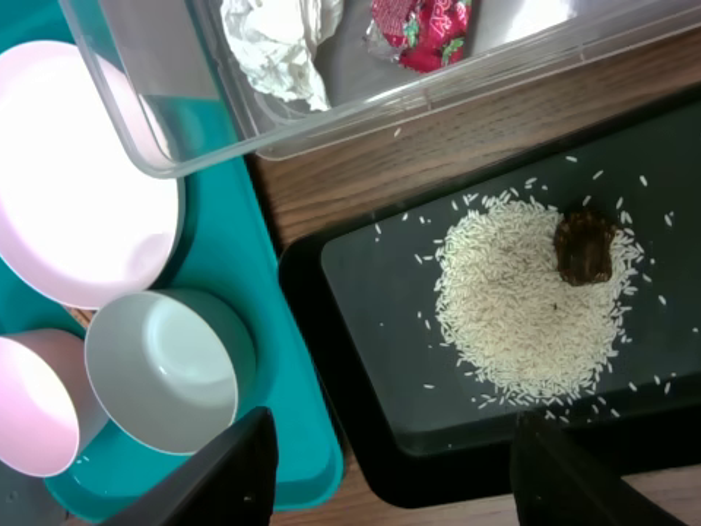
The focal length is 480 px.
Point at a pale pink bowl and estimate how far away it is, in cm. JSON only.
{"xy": [37, 417], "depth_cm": 39.4}
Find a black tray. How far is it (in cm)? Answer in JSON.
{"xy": [430, 443], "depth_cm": 33.2}
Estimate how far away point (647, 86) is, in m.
0.247
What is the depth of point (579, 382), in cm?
29.1
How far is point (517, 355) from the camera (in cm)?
29.6
